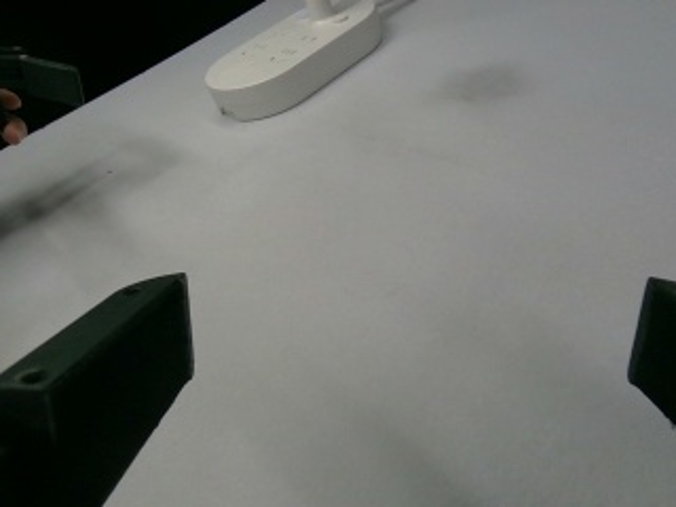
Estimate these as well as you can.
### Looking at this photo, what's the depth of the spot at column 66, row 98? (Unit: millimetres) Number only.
324

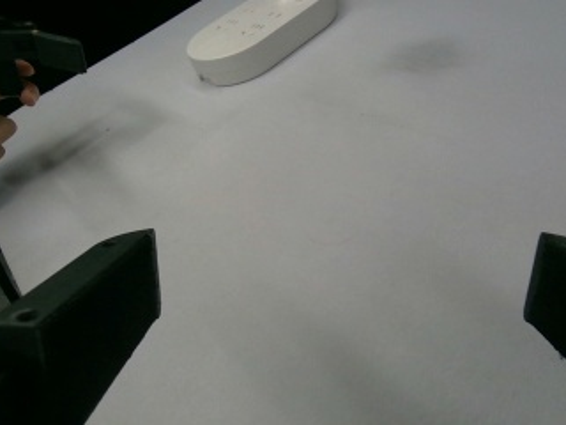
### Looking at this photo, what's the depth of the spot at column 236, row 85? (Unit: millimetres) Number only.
379

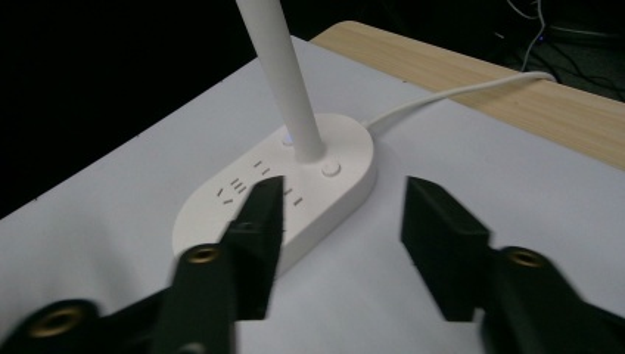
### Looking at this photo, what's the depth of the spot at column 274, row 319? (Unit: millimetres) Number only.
220

